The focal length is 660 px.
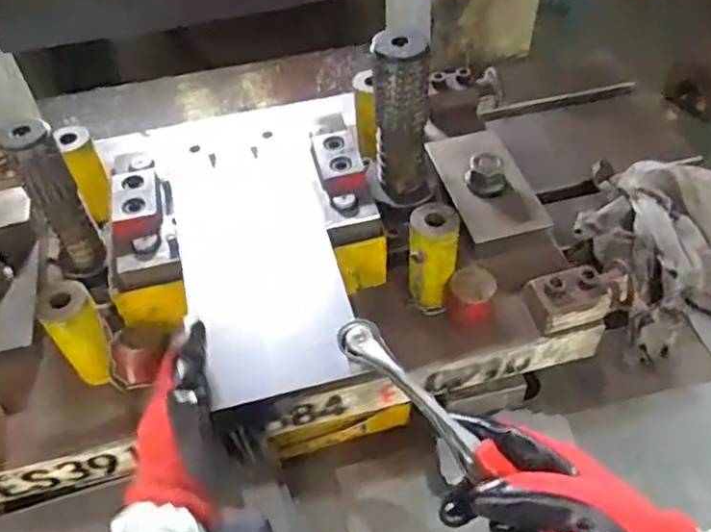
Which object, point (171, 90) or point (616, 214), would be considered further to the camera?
point (171, 90)

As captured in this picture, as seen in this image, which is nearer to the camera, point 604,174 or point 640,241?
point 640,241

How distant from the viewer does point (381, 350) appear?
457mm

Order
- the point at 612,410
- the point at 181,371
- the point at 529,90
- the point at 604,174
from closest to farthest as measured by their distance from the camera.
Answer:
the point at 181,371 → the point at 612,410 → the point at 604,174 → the point at 529,90

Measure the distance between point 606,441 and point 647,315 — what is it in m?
0.151

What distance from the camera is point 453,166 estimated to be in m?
0.688

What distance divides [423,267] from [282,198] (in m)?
0.140

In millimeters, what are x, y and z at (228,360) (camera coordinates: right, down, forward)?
(-91, 68, 477)

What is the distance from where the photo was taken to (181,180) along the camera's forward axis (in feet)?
1.974

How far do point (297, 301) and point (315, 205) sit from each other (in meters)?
0.104

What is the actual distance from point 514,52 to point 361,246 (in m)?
0.641

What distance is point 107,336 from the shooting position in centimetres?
54.0

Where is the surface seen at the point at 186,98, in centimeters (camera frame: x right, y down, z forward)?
(-36.3, -35.9, 142.7)

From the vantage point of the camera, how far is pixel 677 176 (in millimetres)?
784

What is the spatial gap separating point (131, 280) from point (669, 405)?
53.9 centimetres

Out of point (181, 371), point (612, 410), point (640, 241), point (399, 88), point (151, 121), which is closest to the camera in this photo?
point (181, 371)

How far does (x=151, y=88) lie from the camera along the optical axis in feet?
4.923

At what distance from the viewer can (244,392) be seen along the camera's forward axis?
18.11 inches

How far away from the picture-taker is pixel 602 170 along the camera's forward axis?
880mm

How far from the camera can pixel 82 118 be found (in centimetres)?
138.6

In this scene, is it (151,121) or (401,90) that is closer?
(401,90)

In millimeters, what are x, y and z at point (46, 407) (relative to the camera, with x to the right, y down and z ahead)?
(-265, 122, 570)

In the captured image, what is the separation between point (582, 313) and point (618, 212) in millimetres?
313
